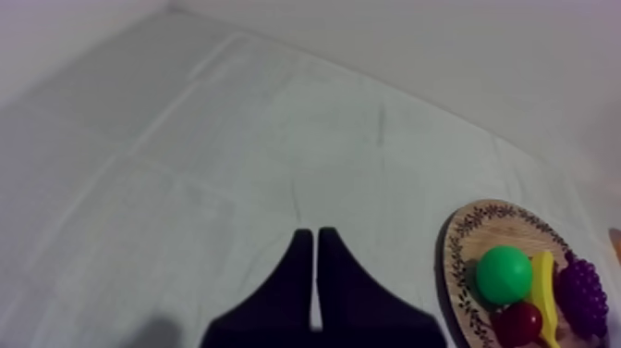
camera depth of the surface at 458,55 (cm): 58.4
camera-to-surface at 500,142 distance (cm): 63.3
the surface at 395,172 camera depth (cm): 47.0
measured distance the surface at 339,229 to the surface at 458,55 (cm): 41.9
sensor-to-surface at 554,242 distance (cm): 45.6
nearer of the surface at 212,68 and the surface at 561,319: surface at 561,319
